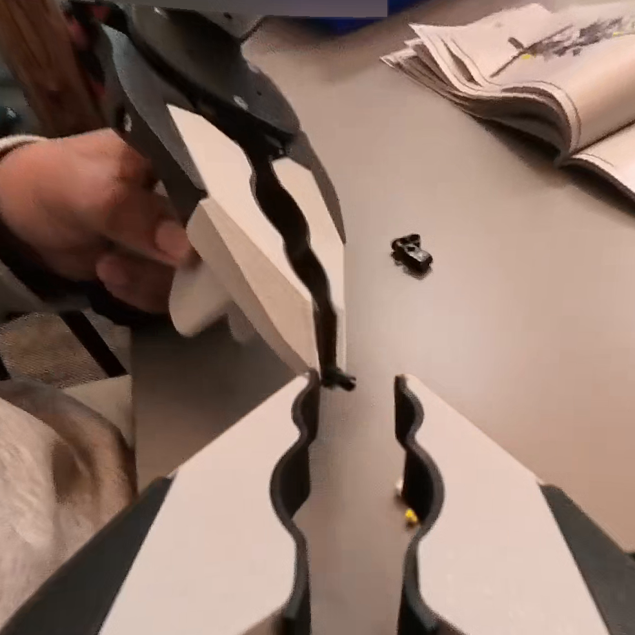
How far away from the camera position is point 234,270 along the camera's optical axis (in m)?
0.169

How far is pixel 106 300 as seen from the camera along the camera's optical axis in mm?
265

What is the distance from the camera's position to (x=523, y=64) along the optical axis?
15.16 inches

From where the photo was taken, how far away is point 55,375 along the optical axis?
4.016ft

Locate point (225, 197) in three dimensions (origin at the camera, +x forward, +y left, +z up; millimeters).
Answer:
(176, 27, 34)

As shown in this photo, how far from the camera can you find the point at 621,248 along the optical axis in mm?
270

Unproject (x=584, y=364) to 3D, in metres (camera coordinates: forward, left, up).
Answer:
(0.222, -0.120, -0.023)

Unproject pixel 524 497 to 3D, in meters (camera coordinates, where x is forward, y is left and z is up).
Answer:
(0.083, -0.036, -0.031)

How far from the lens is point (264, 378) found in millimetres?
243

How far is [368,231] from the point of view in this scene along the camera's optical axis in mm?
307

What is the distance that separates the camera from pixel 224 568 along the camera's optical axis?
72 mm

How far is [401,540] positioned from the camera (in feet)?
0.586
